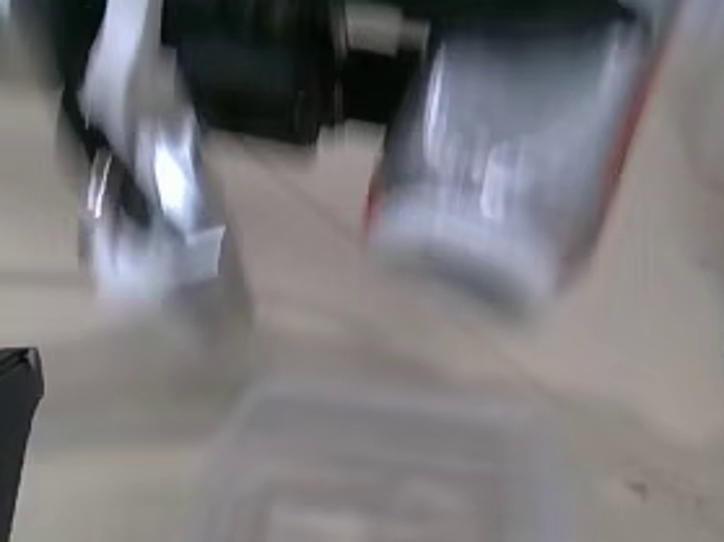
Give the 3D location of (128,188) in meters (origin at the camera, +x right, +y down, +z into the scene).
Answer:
(-0.051, -0.018, 0.220)

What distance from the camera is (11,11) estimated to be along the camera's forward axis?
0.800 feet

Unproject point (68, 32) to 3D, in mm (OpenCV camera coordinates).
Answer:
(-71, -58, 245)

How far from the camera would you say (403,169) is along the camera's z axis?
222mm

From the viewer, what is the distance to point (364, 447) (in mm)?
370

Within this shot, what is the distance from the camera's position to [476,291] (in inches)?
9.02

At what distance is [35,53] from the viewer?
25.3 centimetres

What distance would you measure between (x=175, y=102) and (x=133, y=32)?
0.017 m

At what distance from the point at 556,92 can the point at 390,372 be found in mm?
203

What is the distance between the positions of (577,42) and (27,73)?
0.450 ft

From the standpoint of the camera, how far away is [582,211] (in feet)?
0.739

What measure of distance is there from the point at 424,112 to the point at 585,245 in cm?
4.7

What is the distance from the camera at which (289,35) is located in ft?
0.777

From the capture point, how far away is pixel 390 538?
1.102ft

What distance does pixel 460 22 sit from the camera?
220 millimetres

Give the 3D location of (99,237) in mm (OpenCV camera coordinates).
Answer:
(-58, -8, 224)

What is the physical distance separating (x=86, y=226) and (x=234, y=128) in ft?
0.155
